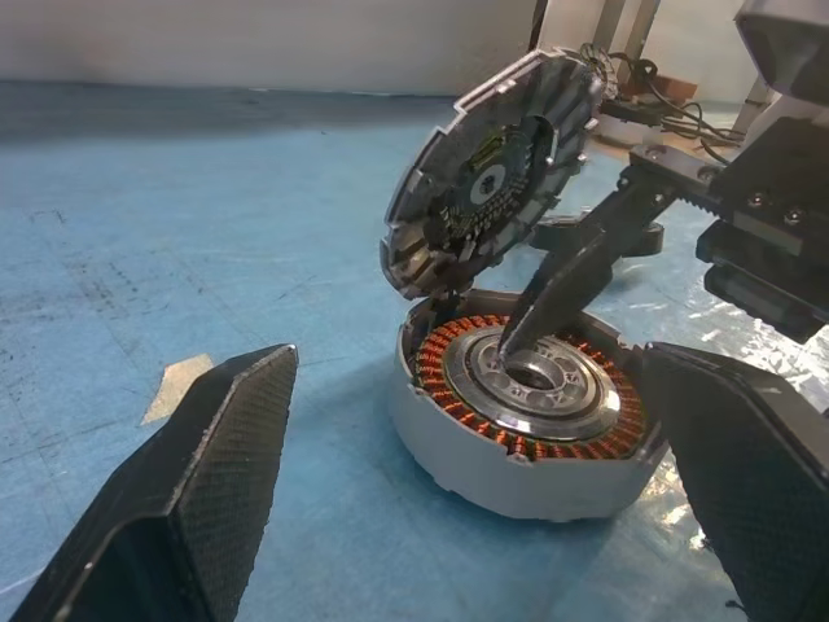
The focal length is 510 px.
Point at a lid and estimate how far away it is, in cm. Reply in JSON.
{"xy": [487, 174], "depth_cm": 16.0}
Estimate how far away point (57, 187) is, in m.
0.293
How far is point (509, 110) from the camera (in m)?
0.138
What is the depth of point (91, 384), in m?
0.169
